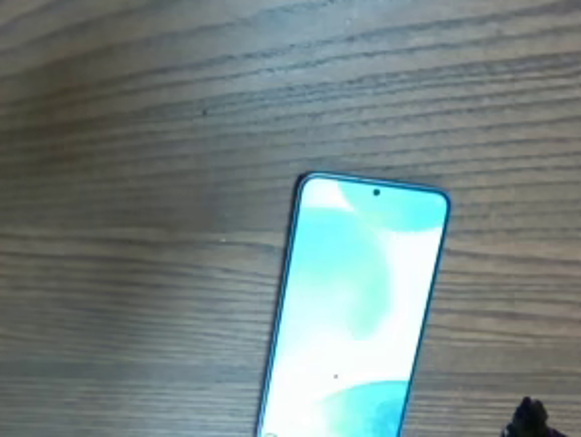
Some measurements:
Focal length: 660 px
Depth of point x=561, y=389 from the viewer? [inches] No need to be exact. 15 inches.
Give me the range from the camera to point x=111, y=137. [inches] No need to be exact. 12 inches.
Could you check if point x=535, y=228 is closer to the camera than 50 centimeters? Yes.
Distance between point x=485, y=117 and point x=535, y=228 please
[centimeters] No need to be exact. 6 centimeters.
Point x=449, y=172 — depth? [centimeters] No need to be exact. 34 centimeters.
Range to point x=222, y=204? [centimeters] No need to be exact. 32 centimeters.
